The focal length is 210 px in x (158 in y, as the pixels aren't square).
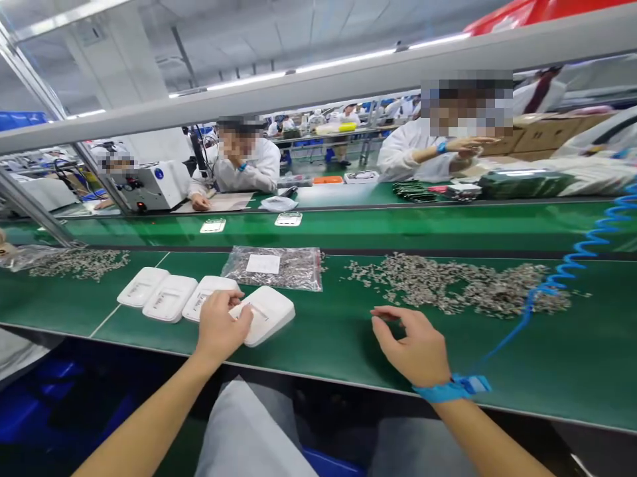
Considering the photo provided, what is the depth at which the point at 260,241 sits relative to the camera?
4.407 feet

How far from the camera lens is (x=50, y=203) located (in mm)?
938

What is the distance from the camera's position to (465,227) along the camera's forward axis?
171.4 cm

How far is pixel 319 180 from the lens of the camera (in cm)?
312.4

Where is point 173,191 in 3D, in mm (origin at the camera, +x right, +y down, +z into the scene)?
(-715, -325, 897)

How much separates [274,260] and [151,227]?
914mm

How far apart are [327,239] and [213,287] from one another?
1096 millimetres

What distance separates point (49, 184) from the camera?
0.909 metres

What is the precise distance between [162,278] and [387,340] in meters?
0.476

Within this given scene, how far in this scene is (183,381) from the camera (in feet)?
0.727

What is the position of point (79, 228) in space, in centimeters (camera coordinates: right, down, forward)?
(-173.6, -10.2, 108.4)

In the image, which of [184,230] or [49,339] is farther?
[184,230]

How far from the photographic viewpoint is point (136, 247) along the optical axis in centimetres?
116.2

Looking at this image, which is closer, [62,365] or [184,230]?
[62,365]

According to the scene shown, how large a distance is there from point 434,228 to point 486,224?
295 millimetres

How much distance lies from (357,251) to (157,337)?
142.4cm

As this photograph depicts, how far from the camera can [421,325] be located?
346 millimetres

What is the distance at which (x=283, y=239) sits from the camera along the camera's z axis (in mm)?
1343

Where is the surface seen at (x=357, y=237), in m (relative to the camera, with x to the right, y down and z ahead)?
(0.235, -0.007, 1.544)

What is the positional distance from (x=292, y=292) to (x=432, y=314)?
0.259 metres
